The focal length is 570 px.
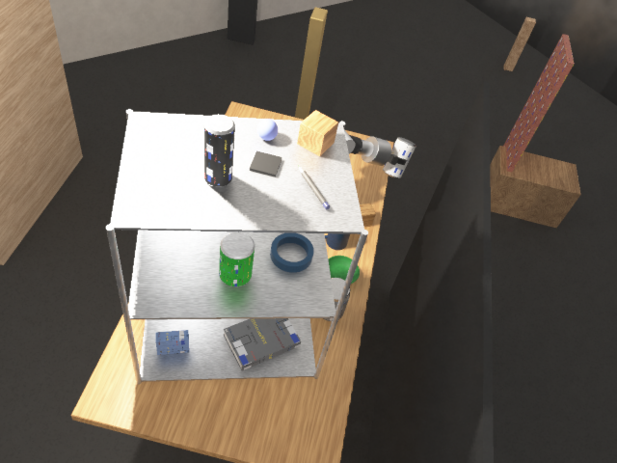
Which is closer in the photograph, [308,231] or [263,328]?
[308,231]

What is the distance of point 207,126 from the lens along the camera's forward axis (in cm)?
96.1

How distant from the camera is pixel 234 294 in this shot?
125.7 centimetres

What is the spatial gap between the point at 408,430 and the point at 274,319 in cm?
56.6

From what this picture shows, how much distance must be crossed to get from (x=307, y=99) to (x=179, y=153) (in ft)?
6.14

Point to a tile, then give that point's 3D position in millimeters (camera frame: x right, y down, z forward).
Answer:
(265, 164), at (-84, -131, 1106)

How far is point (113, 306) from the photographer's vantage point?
2582mm

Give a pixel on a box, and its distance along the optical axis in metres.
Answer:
[173,341], 1.415 metres

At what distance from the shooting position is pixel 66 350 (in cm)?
241.4

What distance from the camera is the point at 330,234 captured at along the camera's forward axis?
174.2 cm

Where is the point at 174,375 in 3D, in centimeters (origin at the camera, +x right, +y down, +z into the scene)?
(-33.6, 36.2, 142.4)

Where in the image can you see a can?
(400, 151)

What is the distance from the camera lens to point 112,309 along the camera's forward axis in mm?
2572

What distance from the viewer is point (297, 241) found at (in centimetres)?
136.8

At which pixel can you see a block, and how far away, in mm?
(317,133), 1116 mm

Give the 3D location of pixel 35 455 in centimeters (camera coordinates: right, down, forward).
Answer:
(-102.5, 84.0, 213.0)

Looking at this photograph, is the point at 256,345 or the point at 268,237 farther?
the point at 256,345

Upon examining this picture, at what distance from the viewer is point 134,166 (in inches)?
41.79

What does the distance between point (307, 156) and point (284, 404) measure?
0.65 metres

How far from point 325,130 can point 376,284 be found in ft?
6.05
